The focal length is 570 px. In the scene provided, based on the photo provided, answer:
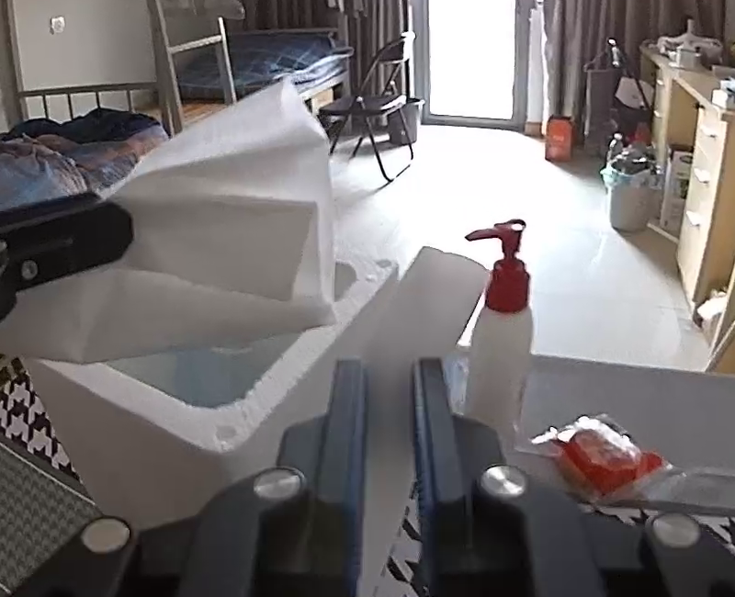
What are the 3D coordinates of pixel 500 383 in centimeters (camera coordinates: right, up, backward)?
(7.9, -5.2, -33.1)

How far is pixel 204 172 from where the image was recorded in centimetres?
16.5

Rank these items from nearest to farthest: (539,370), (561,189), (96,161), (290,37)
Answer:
(539,370)
(96,161)
(561,189)
(290,37)

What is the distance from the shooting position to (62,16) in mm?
2309

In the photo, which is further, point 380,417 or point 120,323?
point 120,323

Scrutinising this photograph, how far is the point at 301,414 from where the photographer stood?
0.266m

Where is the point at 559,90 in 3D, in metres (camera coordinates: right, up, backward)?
(1.230, 1.313, -3.287)

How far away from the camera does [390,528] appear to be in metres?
0.118

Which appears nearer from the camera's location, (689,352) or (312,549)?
(312,549)

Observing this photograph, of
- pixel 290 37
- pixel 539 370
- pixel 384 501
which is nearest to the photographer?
pixel 384 501

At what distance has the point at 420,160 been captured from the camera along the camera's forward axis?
3.224 meters

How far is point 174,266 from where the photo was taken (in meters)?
0.166

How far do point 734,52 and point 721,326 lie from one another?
162.6cm

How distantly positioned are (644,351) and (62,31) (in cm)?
297.3

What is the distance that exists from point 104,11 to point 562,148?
2.780m

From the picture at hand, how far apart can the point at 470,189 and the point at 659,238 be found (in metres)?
1.004

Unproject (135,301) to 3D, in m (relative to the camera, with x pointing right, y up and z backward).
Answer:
(-0.074, -0.002, -0.170)

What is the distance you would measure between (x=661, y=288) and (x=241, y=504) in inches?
86.94

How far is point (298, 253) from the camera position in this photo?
0.163 meters

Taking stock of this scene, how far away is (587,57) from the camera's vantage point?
312.1 cm

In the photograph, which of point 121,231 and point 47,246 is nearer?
point 47,246

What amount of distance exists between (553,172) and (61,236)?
3.165 meters

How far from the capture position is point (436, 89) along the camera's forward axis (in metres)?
3.756
